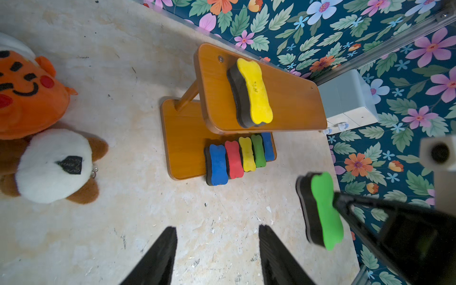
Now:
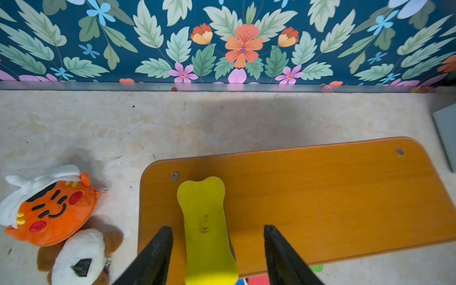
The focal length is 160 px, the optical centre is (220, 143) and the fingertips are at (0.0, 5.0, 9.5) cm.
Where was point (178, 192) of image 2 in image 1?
[238, 63]
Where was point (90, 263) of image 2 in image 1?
[81, 162]
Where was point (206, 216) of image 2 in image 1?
[255, 82]
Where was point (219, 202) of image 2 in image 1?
[260, 76]
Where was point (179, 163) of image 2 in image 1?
[222, 51]
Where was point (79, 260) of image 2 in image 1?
[67, 156]
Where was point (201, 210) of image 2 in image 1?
[252, 77]
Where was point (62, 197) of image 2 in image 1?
[28, 73]
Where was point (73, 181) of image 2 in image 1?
[32, 61]
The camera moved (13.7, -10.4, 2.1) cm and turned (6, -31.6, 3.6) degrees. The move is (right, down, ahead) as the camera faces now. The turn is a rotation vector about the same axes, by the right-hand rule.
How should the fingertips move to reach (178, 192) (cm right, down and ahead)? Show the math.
Same point in image 1: (238, 63)
Lens distortion: small
Corrected for the turn = (238, 63) rotated by (-6, 31.6, -3.6) degrees = (335, 63)
Shift in x = 335 - 178 = 157 px
Pixels from centre = 335 - 220 = 115 px
Depth = (focal length * move right - pixels from centre * move ahead) / shift = (160 * 13.7 - 115 * 2.1) / 157 = (2192 - 241.5) / 157 = 1950.5 / 157 = 12.4 cm
Right of the camera ~ -3.2 cm
Down from the camera ~ 3.6 cm
Offset = (right, down, depth) - fingertips = (-3.2, 3.6, 12.4) - (0.0, 5.0, 9.5) = (-3.2, -1.4, 2.9) cm
Would closing now pinch that exact spot? no
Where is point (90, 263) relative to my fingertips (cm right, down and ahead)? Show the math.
Same point in image 1: (81, 162)
Lens distortion: small
Corrected for the turn = (81, 162) rotated by (-6, 31.6, -3.6) degrees = (194, 177)
Shift in x = 194 - 90 = 104 px
Pixels from centre = 194 - 220 = -26 px
Depth = (focal length * move right - pixels from centre * move ahead) / shift = (160 * 13.7 - (-26) * 2.1) / 104 = (2192 - (-54.6)) / 104 = 2246.6 / 104 = 21.6 cm
Right of the camera ~ -17.8 cm
Down from the camera ~ 15.4 cm
Offset = (right, down, depth) - fingertips = (-17.8, 15.4, 21.6) - (0.0, 5.0, 9.5) = (-17.8, 10.4, 12.1) cm
Would closing now pinch that exact spot? no
